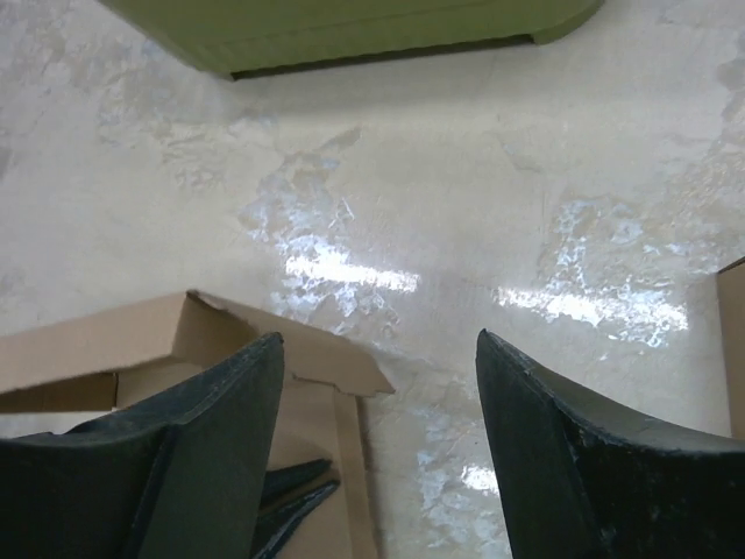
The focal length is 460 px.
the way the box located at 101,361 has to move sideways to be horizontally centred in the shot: right.
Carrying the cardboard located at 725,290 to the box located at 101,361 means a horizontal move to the left in the frame.
